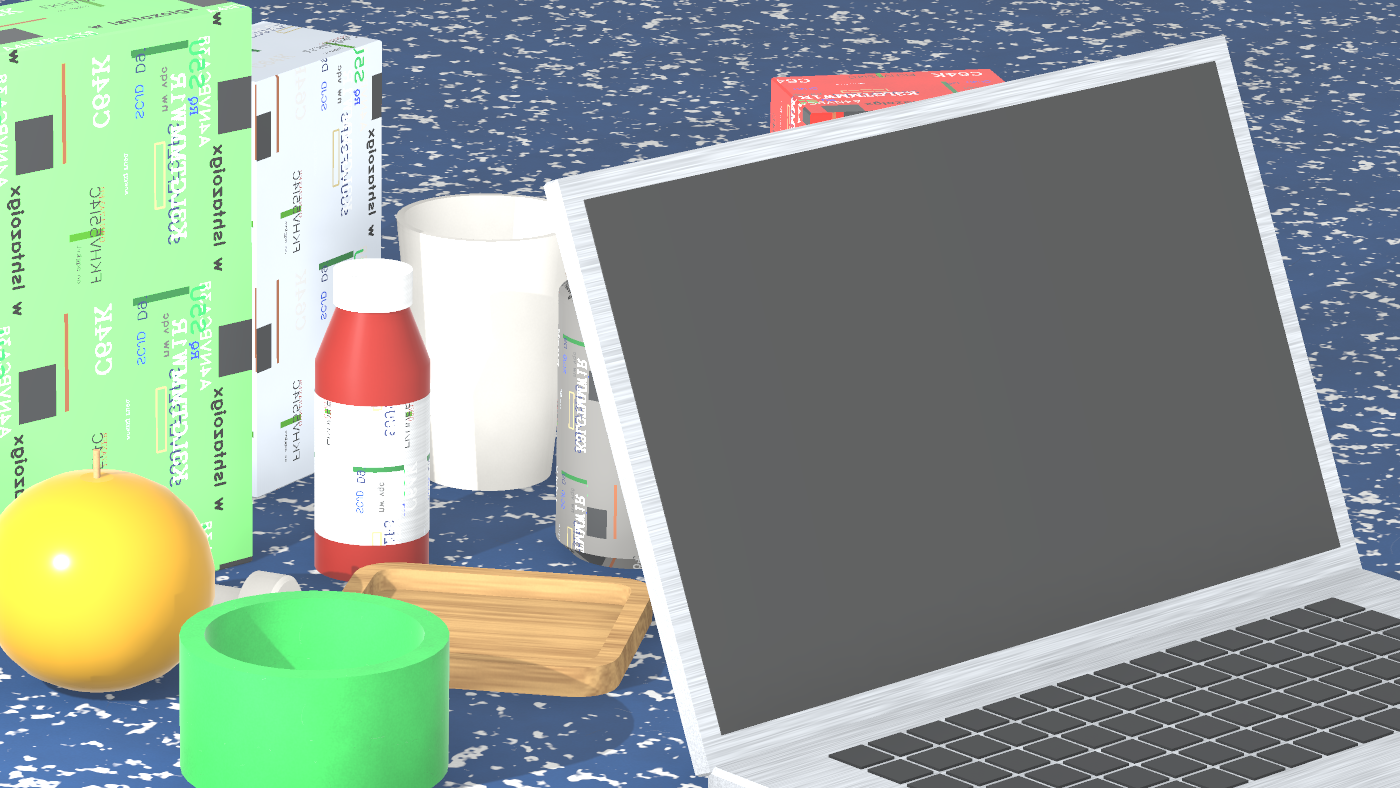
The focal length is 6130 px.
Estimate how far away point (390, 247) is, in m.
2.77
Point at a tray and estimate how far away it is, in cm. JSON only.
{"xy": [523, 624], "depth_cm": 226.6}
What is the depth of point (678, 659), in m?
2.10
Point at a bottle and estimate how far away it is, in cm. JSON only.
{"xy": [371, 424], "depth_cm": 229.9}
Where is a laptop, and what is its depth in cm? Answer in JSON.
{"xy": [985, 447], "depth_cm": 220.6}
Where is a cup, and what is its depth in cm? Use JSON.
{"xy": [487, 334], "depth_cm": 240.4}
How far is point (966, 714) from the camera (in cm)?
215.1
